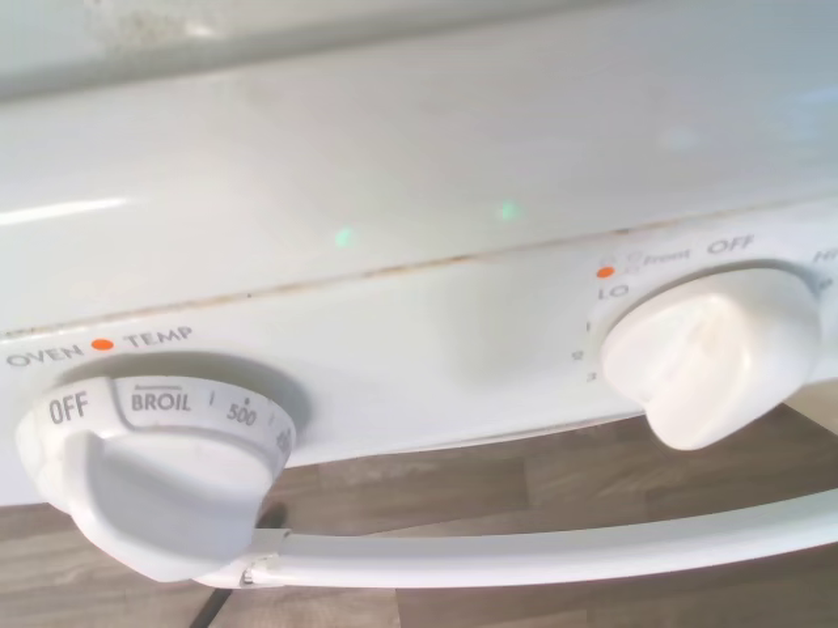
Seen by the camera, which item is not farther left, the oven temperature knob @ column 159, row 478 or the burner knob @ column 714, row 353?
The burner knob.
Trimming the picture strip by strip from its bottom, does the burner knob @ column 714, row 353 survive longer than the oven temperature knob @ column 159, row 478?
Yes.
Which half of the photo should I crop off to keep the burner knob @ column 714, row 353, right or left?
Left.
